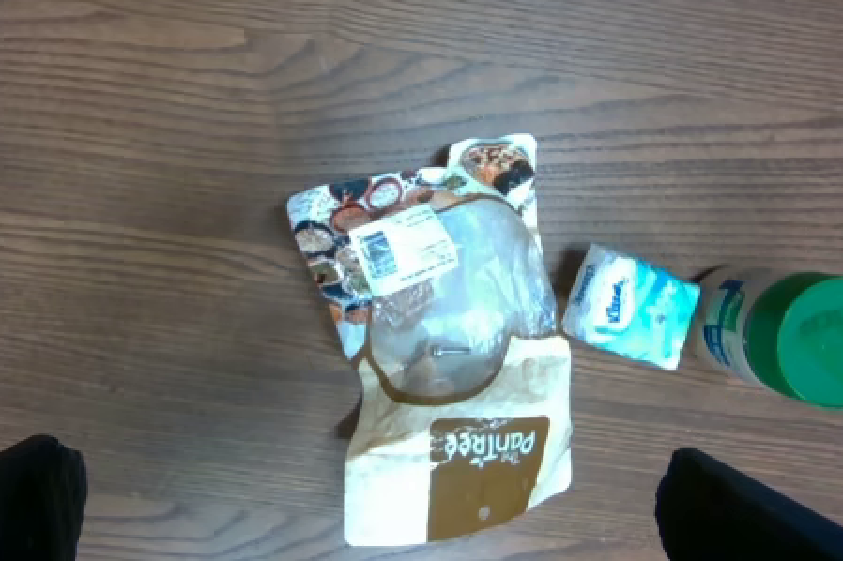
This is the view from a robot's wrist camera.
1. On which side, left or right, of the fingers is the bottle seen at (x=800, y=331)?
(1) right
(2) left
(1)
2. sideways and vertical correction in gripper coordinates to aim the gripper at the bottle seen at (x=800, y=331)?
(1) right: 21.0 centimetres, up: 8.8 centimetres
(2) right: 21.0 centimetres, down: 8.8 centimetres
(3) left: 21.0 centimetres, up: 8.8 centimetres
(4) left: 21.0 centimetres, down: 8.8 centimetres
(2)
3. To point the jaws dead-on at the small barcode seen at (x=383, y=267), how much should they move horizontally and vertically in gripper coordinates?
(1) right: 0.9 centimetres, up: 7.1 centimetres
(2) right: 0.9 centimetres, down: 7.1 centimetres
(2)
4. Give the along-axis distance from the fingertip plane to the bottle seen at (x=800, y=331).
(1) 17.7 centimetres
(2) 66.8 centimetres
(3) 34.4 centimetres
(1)
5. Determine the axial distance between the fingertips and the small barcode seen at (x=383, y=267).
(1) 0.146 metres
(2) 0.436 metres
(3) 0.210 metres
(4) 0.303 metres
(3)
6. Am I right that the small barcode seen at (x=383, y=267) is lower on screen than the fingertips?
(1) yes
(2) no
(2)
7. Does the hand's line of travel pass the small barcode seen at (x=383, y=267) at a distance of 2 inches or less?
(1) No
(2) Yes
(1)
